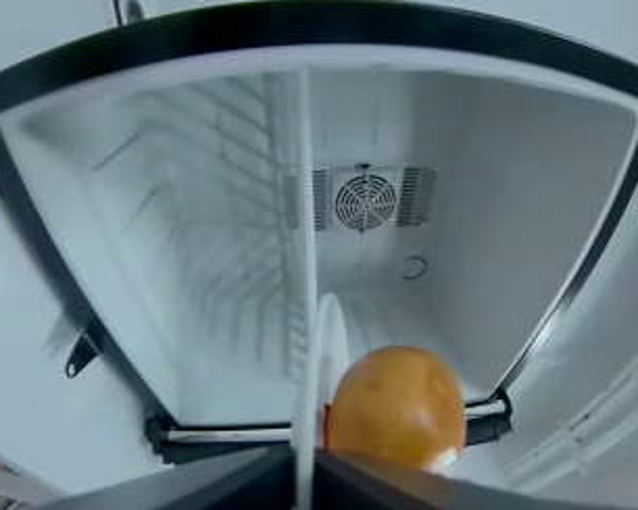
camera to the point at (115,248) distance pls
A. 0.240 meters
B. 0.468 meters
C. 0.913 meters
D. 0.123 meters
A. 0.240 meters

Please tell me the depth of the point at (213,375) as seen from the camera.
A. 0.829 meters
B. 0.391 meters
B. 0.391 meters

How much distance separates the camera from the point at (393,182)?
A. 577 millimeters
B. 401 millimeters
B. 401 millimeters

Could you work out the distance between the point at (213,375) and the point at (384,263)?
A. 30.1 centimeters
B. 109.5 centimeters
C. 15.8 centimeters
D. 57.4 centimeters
A. 30.1 centimeters

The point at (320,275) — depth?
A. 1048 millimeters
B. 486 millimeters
B. 486 millimeters

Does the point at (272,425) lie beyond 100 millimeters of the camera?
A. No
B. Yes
B. Yes

